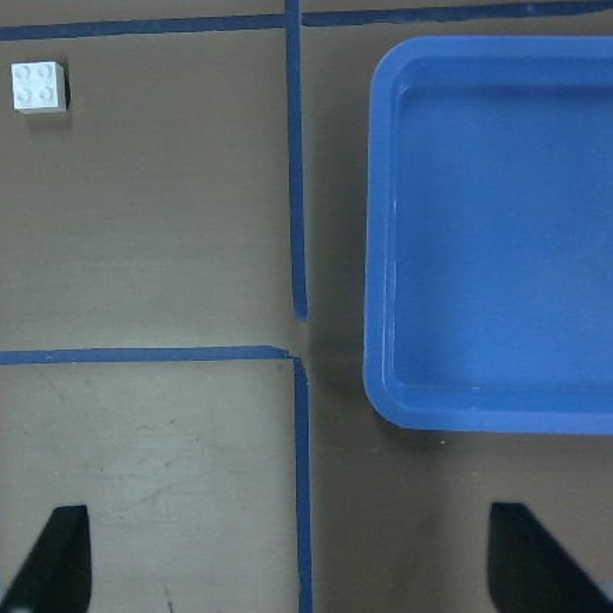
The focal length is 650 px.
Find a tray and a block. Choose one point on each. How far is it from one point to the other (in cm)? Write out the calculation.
Tray: pixel (534, 233), depth ~ 46.5 cm
Block: pixel (38, 86), depth ~ 46.6 cm
Offset across the image ~ 37.0 cm
Depth offset = 46.6 - 46.5 = 0.1 cm
Straight-line distance = sqrt(offset across the image**2 + depth offset**2) = sqrt(37.0**2 + 0.1**2) = 37.0 cm
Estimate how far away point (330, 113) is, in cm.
47.2
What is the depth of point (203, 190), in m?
0.480
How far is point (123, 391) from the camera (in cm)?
49.0
